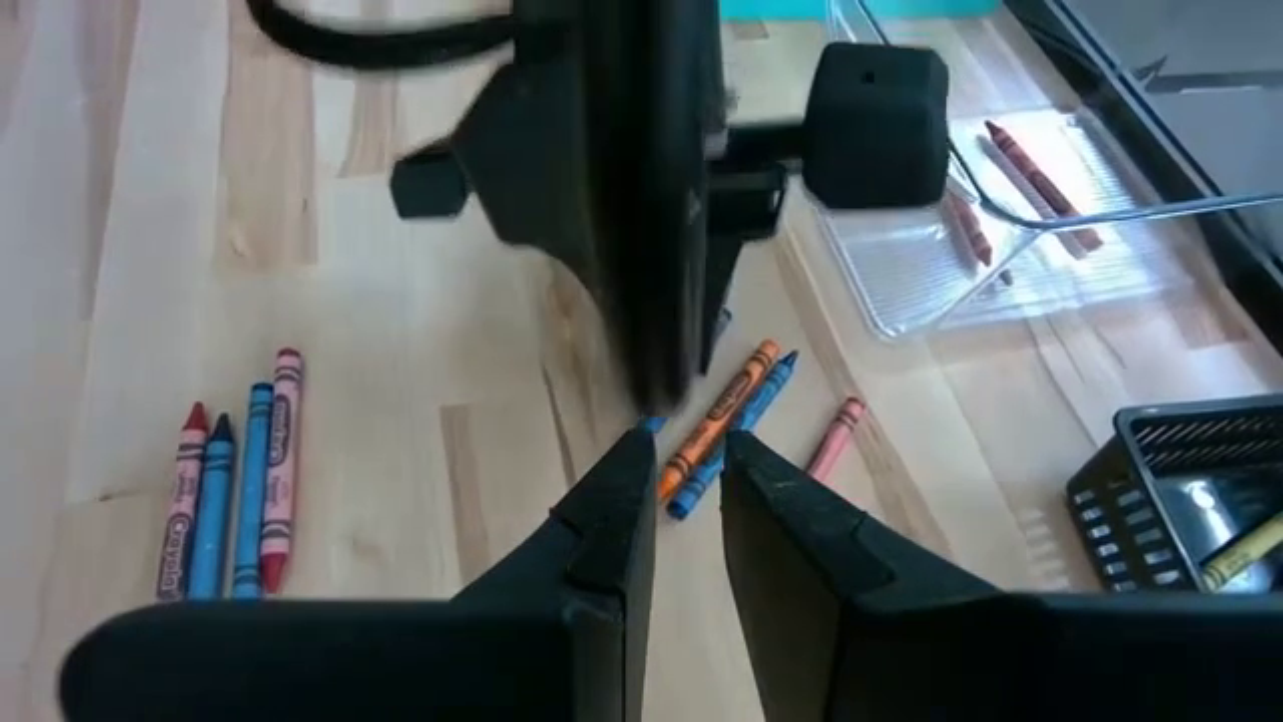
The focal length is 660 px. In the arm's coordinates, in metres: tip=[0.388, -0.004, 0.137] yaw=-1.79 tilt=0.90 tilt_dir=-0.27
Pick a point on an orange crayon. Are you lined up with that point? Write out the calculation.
Orange crayon: pixel (702, 440)
Spot straight below the gripper: (638, 619)
Offset right in the picture ≈ 0.024 m
Offset up in the picture ≈ 0.066 m
Picture right, in the arm's axes = (cos(yaw), sin(yaw)) = (cos(-1.79), sin(-1.79)) = (-0.217, -0.976)
Picture up, in the arm's axes = (-sin(yaw), cos(yaw)) = (0.976, -0.217)
Move = offset right × picture right + offset up × picture up = 0.024 × (-0.217, -0.976) + 0.066 × (0.976, -0.217) = (0.059, -0.038) m
New position = tip + move = (0.388, -0.004) + (0.059, -0.038) = (0.447, -0.042) m
Distance to move = √(0.059² + (-0.038)²) = 0.070 m
Lined up (within 0.02 m)? 0.070 ≥ 0.02, so no
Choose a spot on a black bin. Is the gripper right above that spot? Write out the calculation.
Black bin: pixel (1177, 488)
Spot straight below the gripper: (638, 619)
Offset right in the picture ≈ 0.230 m
Offset up in the picture ≈ 0.055 m
Picture right, in the arm's axes = (cos(yaw), sin(yaw)) = (cos(-1.79), sin(-1.79)) = (-0.217, -0.976)
Picture up, in the arm's axes = (-sin(yaw), cos(yaw)) = (0.976, -0.217)
Move = offset right × picture right + offset up × picture up = 0.230 × (-0.217, -0.976) + 0.055 × (0.976, -0.217) = (0.004, -0.236) m
New position = tip + move = (0.388, -0.004) + (0.004, -0.236) = (0.392, -0.240) m
Distance to move = √(0.004² + (-0.236)²) = 0.236 m
Lined up (within 0.02 m)? 0.236 ≥ 0.02, so no
